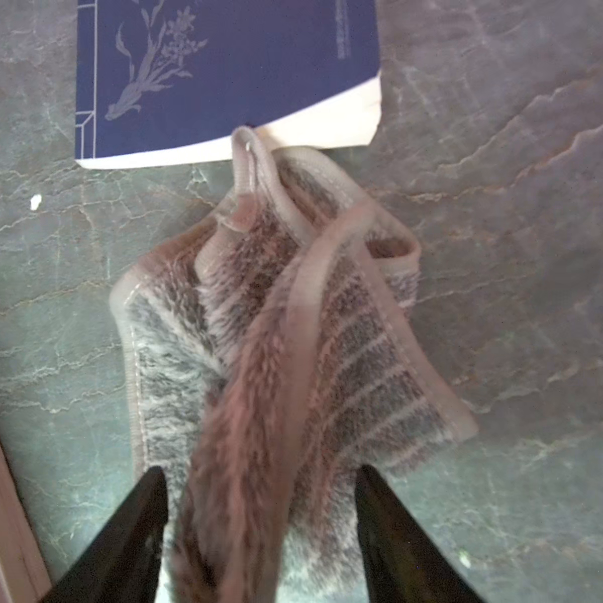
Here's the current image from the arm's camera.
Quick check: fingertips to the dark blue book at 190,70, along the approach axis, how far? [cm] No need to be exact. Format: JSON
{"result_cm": 11}
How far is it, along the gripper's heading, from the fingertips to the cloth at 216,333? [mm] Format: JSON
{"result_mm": 34}
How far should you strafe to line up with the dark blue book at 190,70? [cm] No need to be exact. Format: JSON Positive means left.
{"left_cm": 3}
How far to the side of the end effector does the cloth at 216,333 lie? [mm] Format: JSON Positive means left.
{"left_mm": 15}
